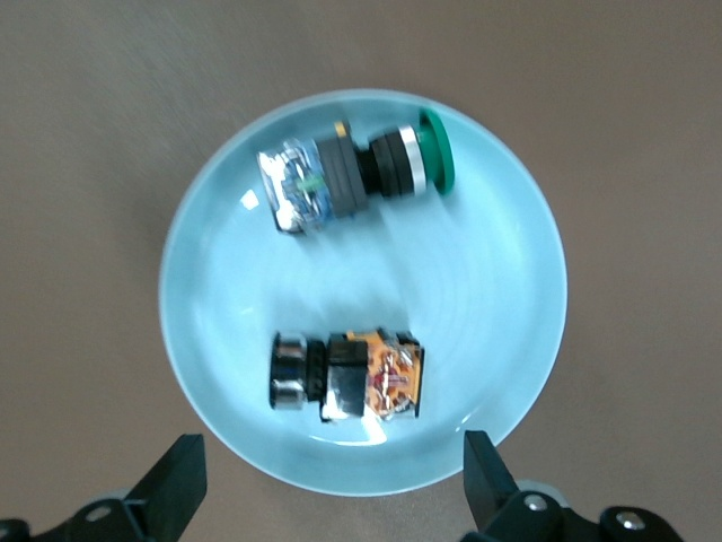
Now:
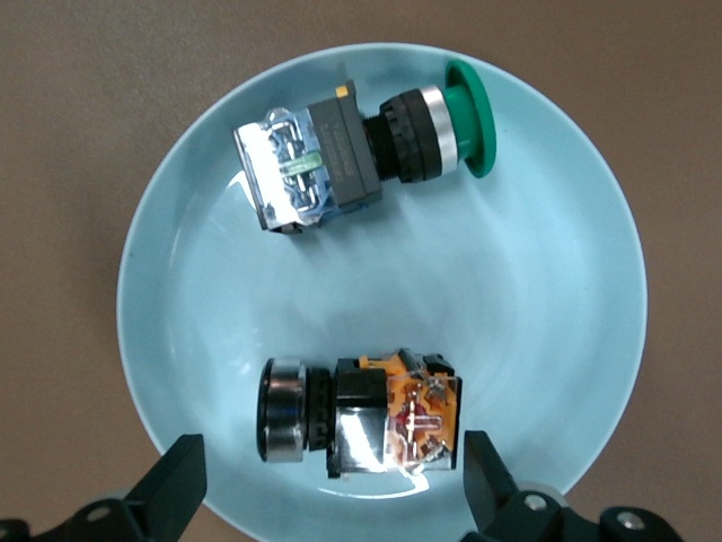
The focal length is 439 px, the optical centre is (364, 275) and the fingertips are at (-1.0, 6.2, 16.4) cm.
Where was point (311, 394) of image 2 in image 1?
[310, 358]
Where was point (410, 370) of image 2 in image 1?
[385, 342]
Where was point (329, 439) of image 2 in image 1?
[323, 393]
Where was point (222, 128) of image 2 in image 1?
[246, 151]
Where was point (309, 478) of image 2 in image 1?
[306, 424]
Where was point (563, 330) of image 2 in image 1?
[506, 314]
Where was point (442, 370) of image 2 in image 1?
[410, 343]
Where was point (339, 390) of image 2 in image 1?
[331, 356]
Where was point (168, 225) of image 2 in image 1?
[199, 225]
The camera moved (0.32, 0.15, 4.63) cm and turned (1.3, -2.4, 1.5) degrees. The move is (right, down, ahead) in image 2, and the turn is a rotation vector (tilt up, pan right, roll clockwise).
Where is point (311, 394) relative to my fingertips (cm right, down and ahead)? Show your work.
Same point in image 1: (310, 358)
Lens distortion: small
Corrected for the turn = (310, 358) rotated by (-1.3, 2.4, -1.5) degrees = (331, 369)
Shift in y = 369 - 394 = -25 px
Pixels from centre = 369 - 275 = 94 px
Depth = (focal length × move down - pixels from centre × move ahead) / shift = (439 × 0.15 - 94 × 4.63) / (-25) = (65.85 - 435.22) / (-25) = -369.37 / (-25) = 14.8 cm
Right of the camera = (x - centre x) × depth / focal length = (311 - 364) × 14.8 / 439 = -1.8 cm
Down from the camera = (y - centre y) × depth / focal length = (394 - 275) × 14.8 / 439 = 4.0 cm
From the fingertips = (right, down, depth) - fingertips = (-1.8, 4.0, 14.8) - (-1.0, 6.2, 16.4) = (-0.8, -2.2, -1.6) cm
Between the fingers? no
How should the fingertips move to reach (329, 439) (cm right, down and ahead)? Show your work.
Same point in image 1: (323, 393)
Lens distortion: small
Corrected for the turn = (323, 393) rotated by (-1.3, 2.4, -1.5) degrees = (345, 404)
Shift in y = 404 - 439 = -35 px
Pixels from centre = 404 - 275 = 129 px
Depth = (focal length × move down - pixels from centre × move ahead) / shift = (439 × 0.15 - 129 × 4.63) / (-35) = (65.85 - 597.27) / (-35) = -531.42 / (-35) = 15.2 cm
Right of the camera = (x - centre x) × depth / focal length = (329 - 364) × 15.2 / 439 = -1.2 cm
Down from the camera = (y - centre y) × depth / focal length = (439 - 275) × 15.2 / 439 = 5.7 cm
From the fingertips = (right, down, depth) - fingertips = (-1.2, 5.7, 15.2) - (-1.0, 6.2, 16.4) = (-0.2, -0.5, -1.2) cm
Between the fingers? yes
